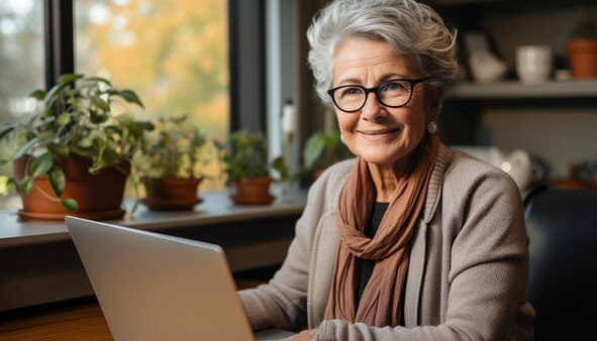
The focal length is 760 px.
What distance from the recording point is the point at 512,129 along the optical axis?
3.49 m

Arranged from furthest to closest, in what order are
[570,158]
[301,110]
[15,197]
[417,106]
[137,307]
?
1. [570,158]
2. [301,110]
3. [15,197]
4. [417,106]
5. [137,307]

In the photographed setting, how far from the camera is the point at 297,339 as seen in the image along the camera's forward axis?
1349mm

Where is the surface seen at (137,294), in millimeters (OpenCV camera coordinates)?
(-262, 202, 1234)

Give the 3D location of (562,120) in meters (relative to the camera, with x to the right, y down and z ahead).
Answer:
(1.16, -0.22, 3.32)

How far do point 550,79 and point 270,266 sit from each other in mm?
1522

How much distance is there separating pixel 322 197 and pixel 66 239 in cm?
59

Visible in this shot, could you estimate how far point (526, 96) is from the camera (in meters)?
3.10

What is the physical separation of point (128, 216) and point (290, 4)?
3.88 ft

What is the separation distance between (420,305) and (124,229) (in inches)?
24.0

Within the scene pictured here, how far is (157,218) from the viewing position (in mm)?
1944

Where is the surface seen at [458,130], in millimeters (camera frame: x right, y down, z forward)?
(739, -185, 3500)

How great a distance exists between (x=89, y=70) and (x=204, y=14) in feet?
1.98

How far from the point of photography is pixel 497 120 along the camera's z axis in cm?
355

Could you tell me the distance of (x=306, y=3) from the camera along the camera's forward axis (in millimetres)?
2762

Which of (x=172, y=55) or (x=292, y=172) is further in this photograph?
(x=172, y=55)

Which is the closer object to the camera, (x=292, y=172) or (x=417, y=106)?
(x=417, y=106)

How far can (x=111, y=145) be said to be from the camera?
6.00ft

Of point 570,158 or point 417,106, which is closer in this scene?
point 417,106

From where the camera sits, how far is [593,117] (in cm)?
323

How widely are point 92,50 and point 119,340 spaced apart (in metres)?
2.39

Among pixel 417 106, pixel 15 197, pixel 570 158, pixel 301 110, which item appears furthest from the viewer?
pixel 570 158

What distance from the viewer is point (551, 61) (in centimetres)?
309
